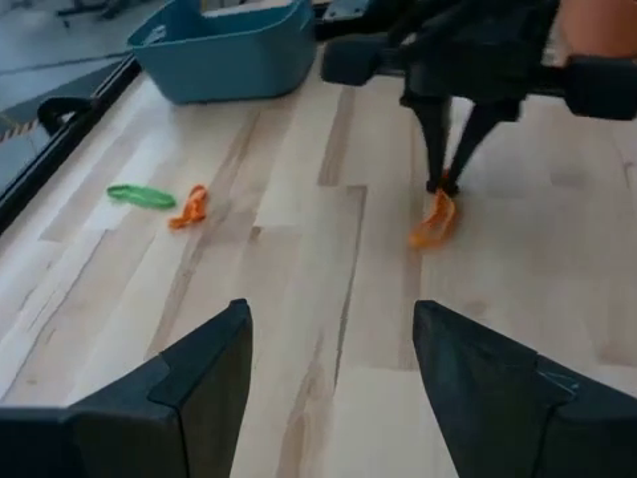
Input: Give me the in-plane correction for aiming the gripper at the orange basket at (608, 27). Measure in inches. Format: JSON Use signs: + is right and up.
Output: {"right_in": 9.8, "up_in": 4.1}
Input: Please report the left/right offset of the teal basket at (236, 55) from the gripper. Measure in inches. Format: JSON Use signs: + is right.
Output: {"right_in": -2.8}
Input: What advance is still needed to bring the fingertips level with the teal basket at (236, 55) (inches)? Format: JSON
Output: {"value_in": 14.7}
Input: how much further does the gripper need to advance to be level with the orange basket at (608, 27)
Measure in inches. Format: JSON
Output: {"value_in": 11.7}
